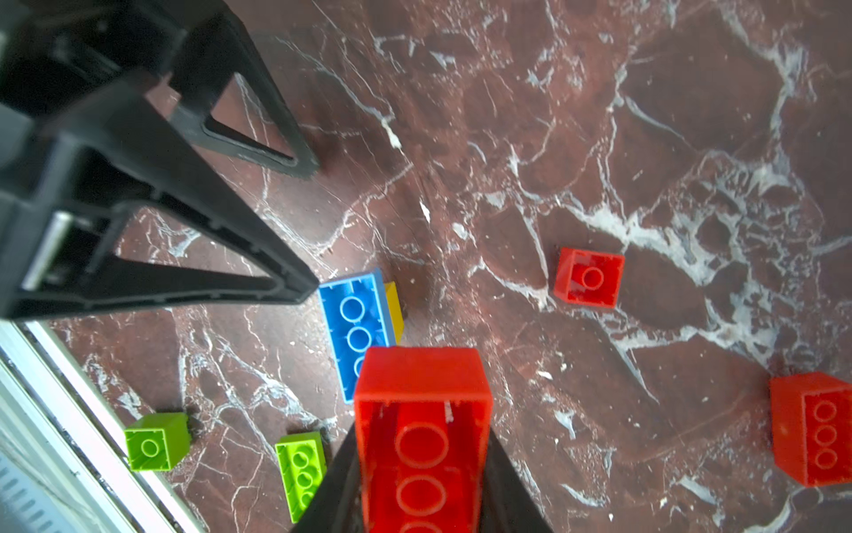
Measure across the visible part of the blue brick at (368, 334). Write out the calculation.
Physical size ≈ 3.5 cm
Opposite edges: (331, 344), (394, 328)
Size in the image = √((394 - 331)² + (344 - 328)²) = 65 px
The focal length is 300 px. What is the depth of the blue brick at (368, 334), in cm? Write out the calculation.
Depth = focal length × physical size / size in the image = 300 × 3.5 / 65 = 16.2 cm
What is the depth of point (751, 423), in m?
0.221
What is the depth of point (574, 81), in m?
0.196
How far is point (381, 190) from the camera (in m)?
0.211
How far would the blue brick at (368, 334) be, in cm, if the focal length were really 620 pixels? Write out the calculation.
Depth = focal length × physical size / size in the image = 620 × 3.5 / 65 = 33.4 cm
